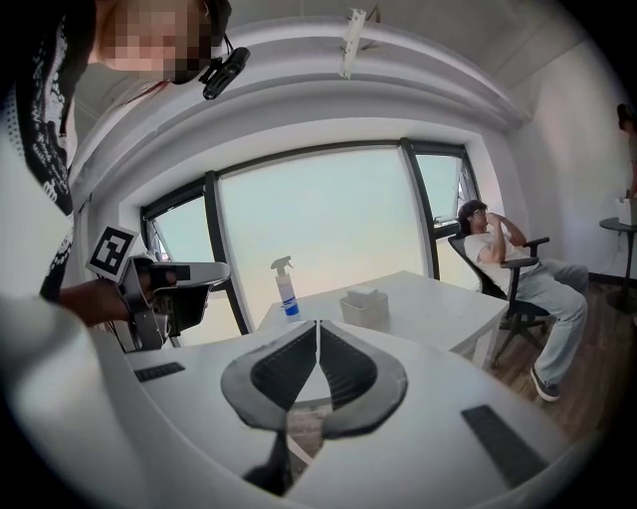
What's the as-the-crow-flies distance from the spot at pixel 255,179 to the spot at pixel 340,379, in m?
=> 1.314 m
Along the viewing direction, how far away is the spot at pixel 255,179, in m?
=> 1.092 m
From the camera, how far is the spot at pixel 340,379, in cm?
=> 7.8 cm
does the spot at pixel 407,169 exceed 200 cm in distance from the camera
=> no
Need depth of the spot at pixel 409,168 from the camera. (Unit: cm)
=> 108.1 cm
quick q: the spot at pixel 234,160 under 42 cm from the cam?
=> no
